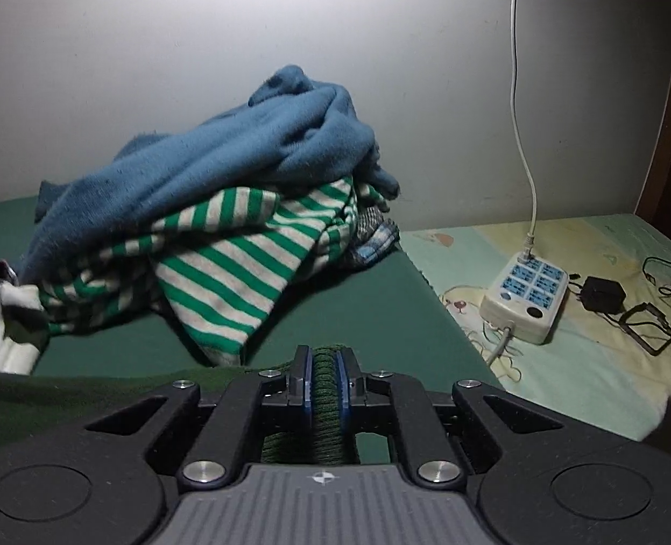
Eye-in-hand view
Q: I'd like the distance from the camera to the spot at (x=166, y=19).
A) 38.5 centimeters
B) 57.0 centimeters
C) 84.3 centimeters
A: A)
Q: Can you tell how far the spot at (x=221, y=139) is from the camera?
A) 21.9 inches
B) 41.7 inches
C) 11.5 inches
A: C)
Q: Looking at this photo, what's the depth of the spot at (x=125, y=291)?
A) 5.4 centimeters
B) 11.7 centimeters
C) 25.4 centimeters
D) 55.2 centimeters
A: C)
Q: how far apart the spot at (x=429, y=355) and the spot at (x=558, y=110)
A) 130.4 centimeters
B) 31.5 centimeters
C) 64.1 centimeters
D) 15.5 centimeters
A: C)
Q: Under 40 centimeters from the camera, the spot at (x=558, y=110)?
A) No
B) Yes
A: A)
